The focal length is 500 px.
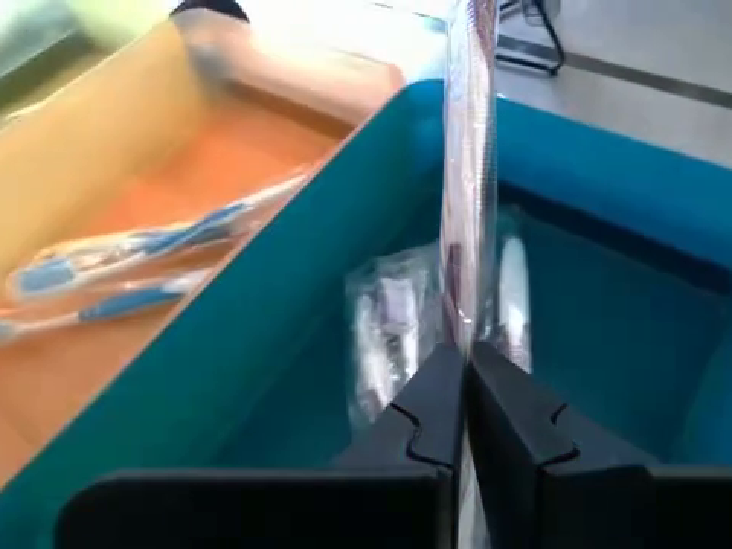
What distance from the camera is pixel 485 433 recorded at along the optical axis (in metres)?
0.080

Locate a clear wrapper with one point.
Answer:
(468,168)

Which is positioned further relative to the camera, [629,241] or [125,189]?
[125,189]

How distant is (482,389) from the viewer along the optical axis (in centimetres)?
8.0

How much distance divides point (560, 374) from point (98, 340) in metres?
0.237

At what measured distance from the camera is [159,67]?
34.0cm

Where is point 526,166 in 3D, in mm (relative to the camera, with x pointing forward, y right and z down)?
(236, 80, -53)

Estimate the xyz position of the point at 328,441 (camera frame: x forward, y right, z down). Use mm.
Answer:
(217, -15, 72)

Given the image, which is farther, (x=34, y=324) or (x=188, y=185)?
(x=188, y=185)

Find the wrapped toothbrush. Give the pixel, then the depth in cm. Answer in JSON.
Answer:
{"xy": [461, 330], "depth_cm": 10.3}

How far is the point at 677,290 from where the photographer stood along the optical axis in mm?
211

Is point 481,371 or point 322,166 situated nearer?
point 481,371

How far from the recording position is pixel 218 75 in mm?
367

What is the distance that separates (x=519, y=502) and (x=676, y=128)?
5.349ft

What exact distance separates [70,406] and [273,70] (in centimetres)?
23.3

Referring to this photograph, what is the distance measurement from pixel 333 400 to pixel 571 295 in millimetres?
121

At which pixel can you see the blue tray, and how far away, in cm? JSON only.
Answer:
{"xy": [656, 261], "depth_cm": 21.9}

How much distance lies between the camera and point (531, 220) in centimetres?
25.0

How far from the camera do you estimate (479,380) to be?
8.3cm

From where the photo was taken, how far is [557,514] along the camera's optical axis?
5.2 centimetres
